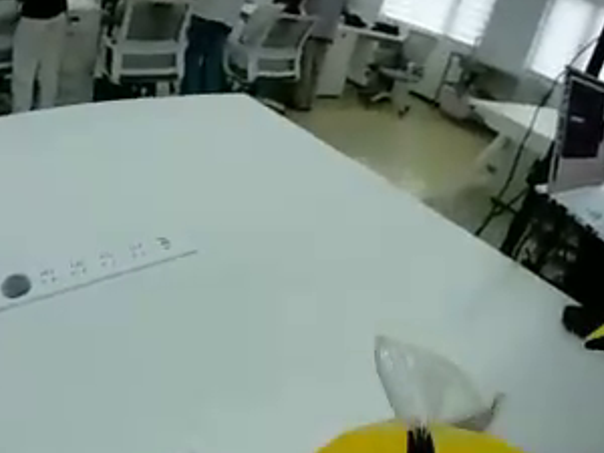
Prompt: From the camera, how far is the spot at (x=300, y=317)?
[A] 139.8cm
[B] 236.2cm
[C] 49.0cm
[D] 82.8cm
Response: [C]

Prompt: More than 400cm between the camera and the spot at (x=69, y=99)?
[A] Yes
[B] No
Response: [B]

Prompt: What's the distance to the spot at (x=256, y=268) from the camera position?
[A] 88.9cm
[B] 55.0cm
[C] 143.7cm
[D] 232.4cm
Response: [B]

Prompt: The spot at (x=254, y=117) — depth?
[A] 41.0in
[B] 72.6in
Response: [A]

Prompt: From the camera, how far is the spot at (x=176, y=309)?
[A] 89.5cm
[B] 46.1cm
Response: [B]

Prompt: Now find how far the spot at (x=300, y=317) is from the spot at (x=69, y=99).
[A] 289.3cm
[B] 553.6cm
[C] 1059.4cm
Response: [A]

